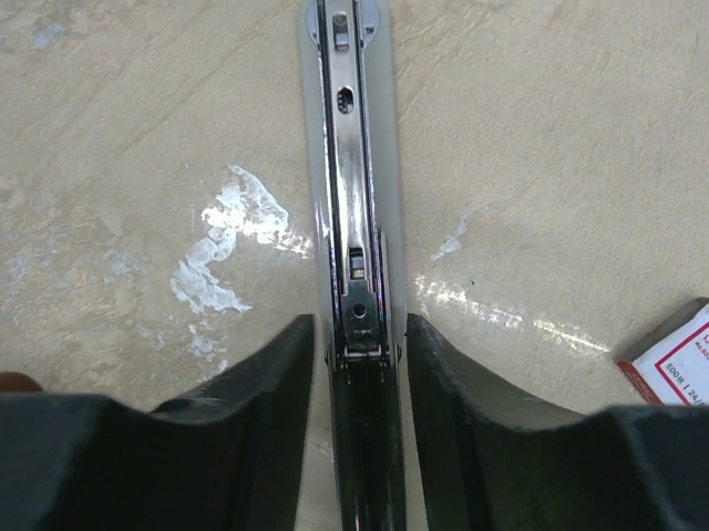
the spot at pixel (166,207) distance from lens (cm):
17.5
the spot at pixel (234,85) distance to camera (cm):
17.6
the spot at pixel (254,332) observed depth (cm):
17.2
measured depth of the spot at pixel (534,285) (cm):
17.0
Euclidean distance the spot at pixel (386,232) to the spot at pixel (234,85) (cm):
8.6
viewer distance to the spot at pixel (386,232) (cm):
16.8
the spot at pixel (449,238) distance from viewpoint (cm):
17.1
